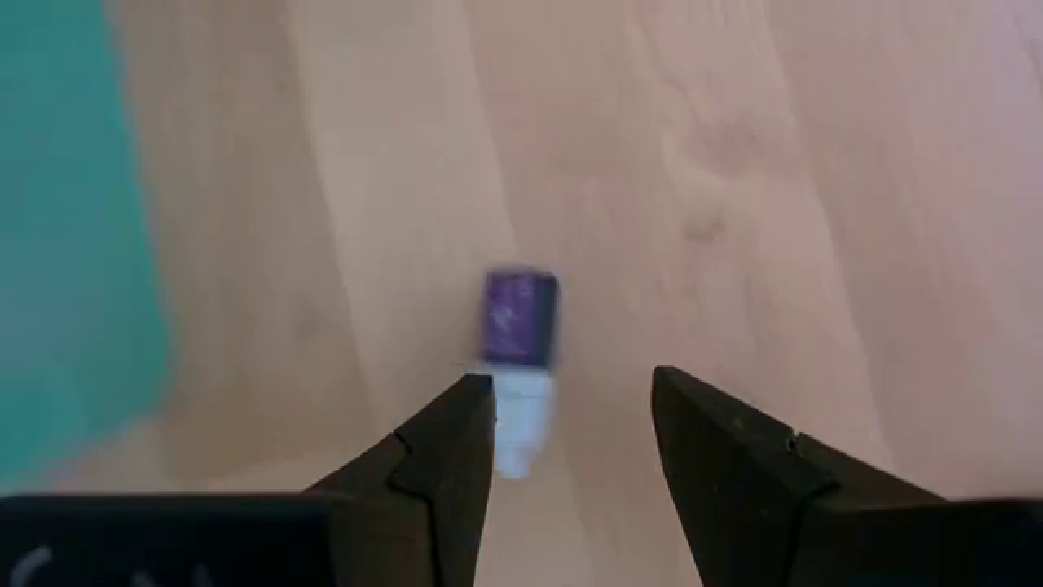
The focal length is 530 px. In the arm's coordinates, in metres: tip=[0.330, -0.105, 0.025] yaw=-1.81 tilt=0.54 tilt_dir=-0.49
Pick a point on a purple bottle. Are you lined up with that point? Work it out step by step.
Purple bottle: at (520, 333)
Going straight down, the gripper lands at: (554, 383)
Offset right in the image ≈ -0.009 m
Offset up in the image ≈ 0.012 m
Image right, in the arm's axes = (cos(yaw), sin(yaw)) = (cos(-1.81), sin(-1.81)) = (-0.237, -0.972)
Image up, in the arm's axes = (-sin(yaw), cos(yaw)) = (0.972, -0.237)
Move = offset right * image right + offset up * image up = -0.009 * (-0.237, -0.972) + 0.012 * (0.972, -0.237) = (0.014, 0.006) m
Goal = tip + move = (0.330, -0.105) + (0.014, 0.006) = (0.344, -0.099) m
Length of the move = sqrt(0.014^2 + 0.006^2) = 0.015 m
Lined up (within 0.02 m)? 0.015 < 0.02, so yes
